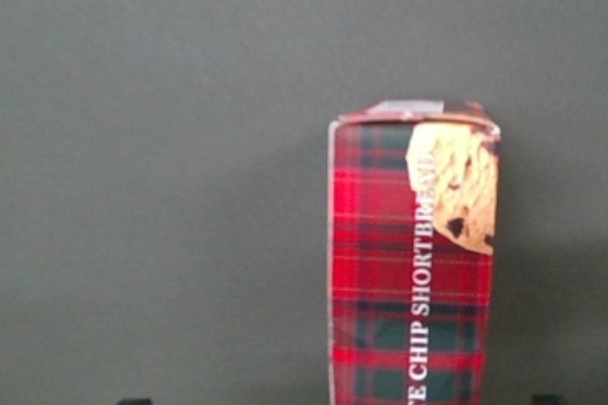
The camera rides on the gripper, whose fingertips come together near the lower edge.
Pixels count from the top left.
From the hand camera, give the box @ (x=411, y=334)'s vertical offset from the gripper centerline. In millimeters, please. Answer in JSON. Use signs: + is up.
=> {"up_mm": 20}
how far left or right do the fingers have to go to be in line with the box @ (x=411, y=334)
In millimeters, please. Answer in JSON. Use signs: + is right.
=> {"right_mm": 18}
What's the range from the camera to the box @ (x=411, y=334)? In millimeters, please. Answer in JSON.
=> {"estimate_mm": 155}
